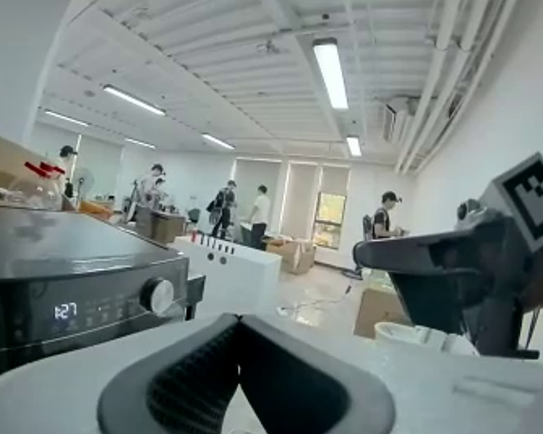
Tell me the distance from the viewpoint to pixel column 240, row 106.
3882 mm
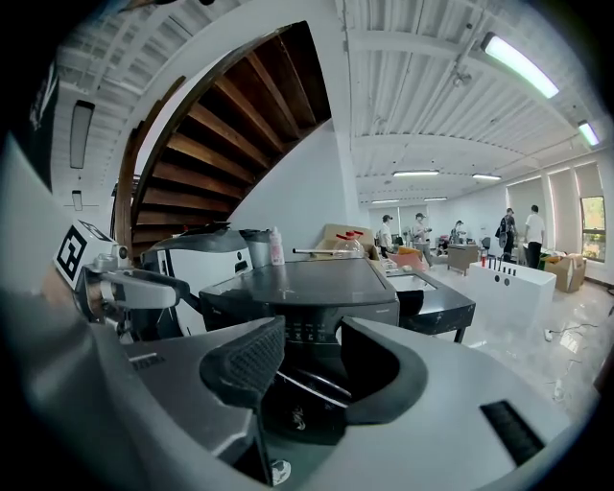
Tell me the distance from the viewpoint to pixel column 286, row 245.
1853 mm
